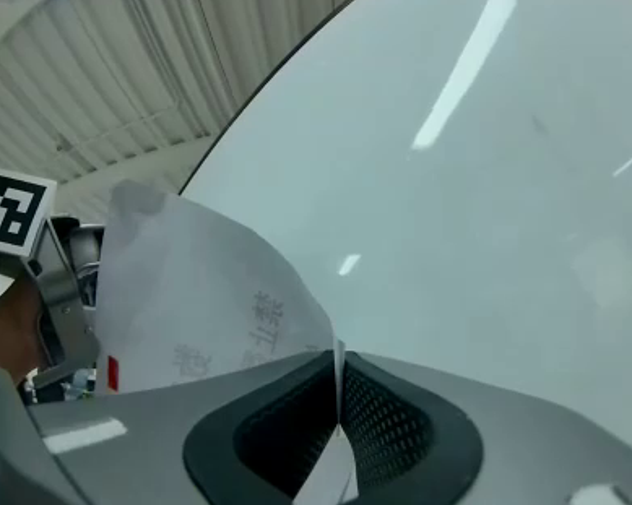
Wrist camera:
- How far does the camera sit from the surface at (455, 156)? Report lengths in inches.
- The depth is 5.6 inches.
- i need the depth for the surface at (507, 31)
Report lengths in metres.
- Close to 0.114 metres.
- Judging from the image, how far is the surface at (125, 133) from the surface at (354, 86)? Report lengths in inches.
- That's roughly 93.5 inches.
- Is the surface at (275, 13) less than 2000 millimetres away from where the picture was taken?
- yes
